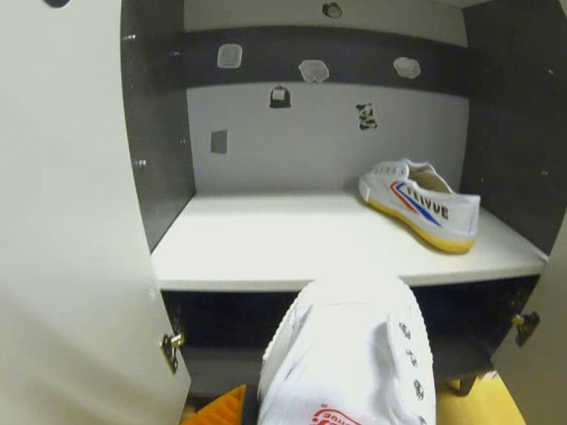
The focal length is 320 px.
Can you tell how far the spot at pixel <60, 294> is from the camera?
141mm or so.
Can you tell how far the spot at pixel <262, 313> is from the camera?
486mm or so.
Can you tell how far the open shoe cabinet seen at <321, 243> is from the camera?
341mm or so.
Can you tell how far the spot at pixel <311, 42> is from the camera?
424mm or so.
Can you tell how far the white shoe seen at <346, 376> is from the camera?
105mm or so.
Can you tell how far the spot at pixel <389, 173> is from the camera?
406mm or so.
